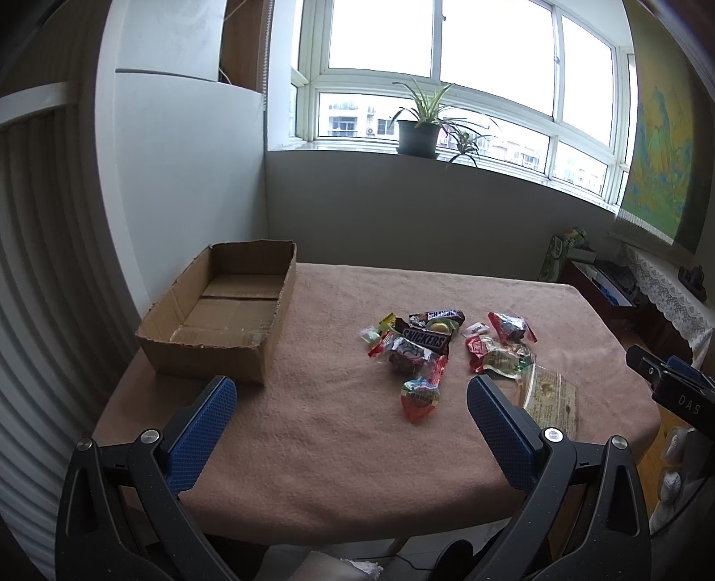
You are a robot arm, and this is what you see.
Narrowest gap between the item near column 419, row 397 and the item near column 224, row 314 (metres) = 0.136 metres
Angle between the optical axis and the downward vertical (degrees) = 57°
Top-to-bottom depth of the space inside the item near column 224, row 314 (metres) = 0.059 metres
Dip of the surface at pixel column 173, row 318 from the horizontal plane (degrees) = 84°
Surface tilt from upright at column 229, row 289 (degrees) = 87°
